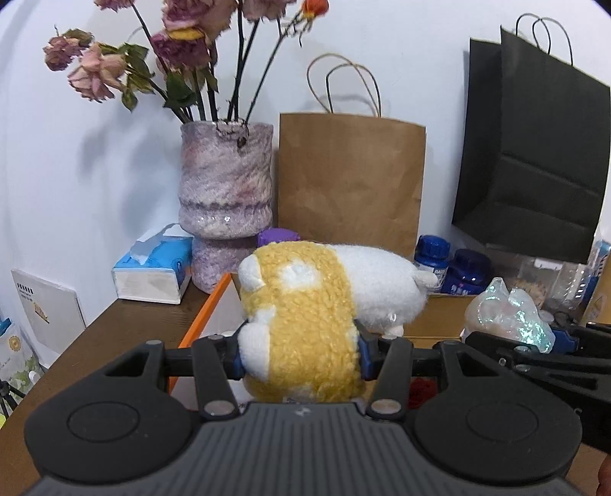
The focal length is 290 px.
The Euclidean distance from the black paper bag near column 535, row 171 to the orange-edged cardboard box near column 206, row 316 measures 444 millimeters.
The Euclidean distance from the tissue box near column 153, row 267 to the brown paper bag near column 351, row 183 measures 285 millimeters.
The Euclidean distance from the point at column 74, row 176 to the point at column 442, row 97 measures 737 millimeters.
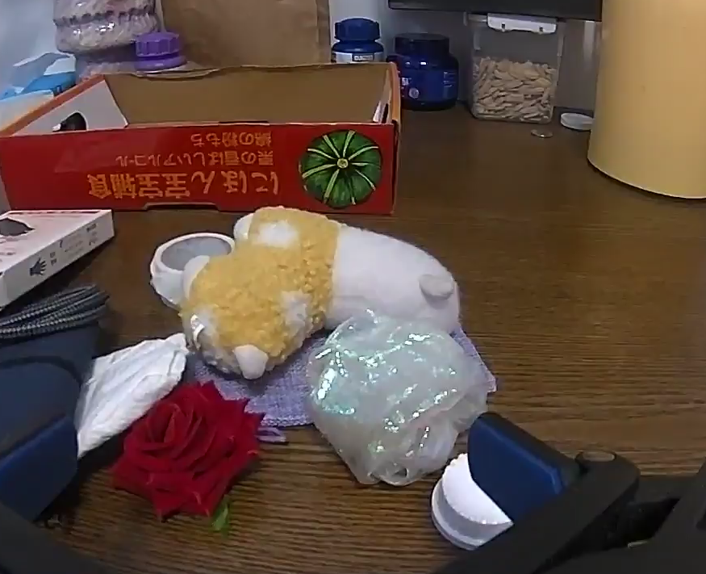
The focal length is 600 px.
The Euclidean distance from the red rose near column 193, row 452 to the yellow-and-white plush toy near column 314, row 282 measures 102 millimeters.
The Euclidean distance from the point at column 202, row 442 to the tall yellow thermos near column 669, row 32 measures 463 millimeters.
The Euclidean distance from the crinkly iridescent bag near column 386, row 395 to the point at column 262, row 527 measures 69 millimeters.
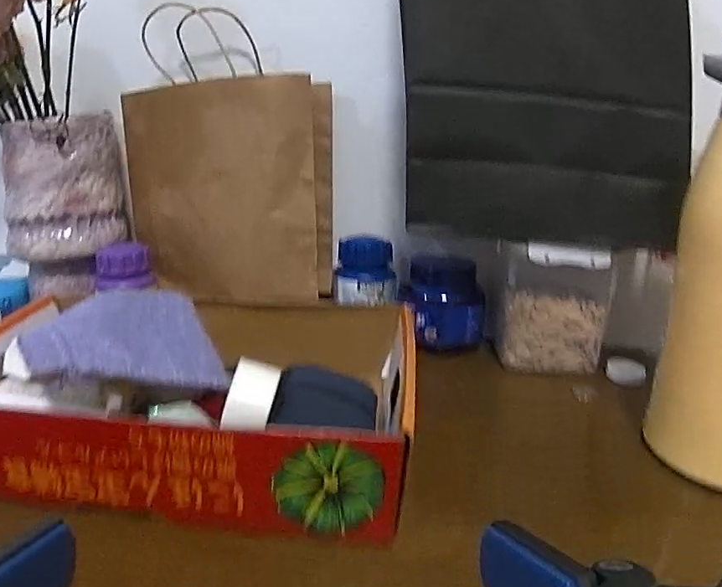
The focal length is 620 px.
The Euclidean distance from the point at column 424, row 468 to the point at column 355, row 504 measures 102 millimeters.
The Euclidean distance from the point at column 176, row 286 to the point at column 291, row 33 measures 293 millimeters.
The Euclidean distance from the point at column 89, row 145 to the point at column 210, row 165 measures 125 millimeters.
